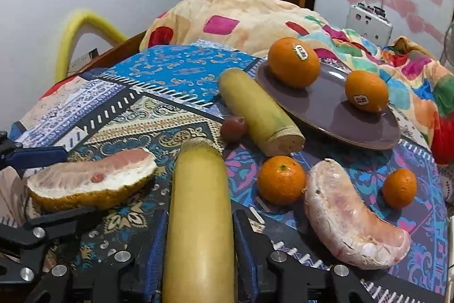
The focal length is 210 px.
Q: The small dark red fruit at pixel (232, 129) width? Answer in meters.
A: About 0.024 m
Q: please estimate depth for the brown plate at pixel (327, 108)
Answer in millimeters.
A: About 207 mm
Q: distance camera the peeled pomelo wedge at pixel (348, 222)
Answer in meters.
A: About 0.103 m
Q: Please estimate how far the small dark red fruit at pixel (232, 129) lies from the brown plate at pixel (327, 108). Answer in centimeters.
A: About 13.4 cm
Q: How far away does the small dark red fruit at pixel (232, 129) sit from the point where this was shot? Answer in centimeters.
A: About 16.7 cm
